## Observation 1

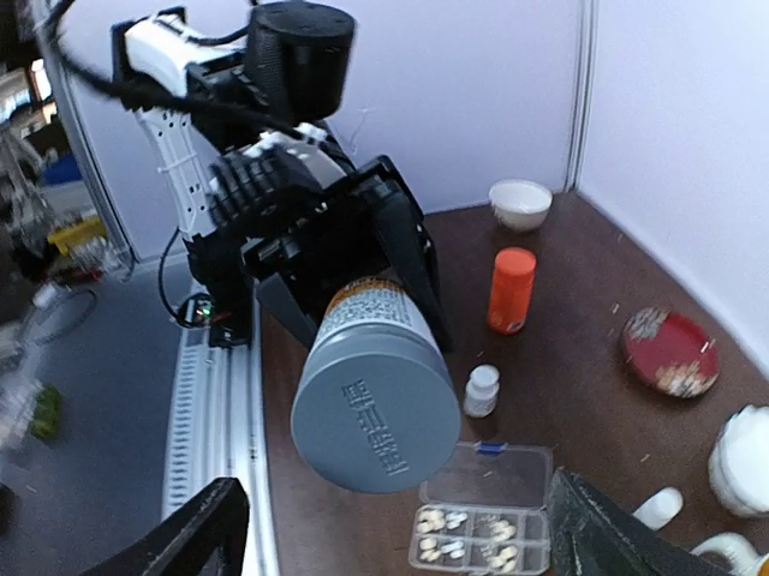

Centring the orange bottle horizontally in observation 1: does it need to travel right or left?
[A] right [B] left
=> B
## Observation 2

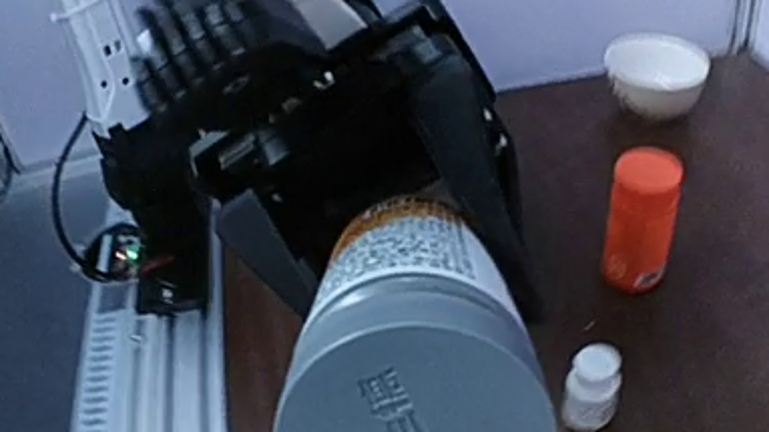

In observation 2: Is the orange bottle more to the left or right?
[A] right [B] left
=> A
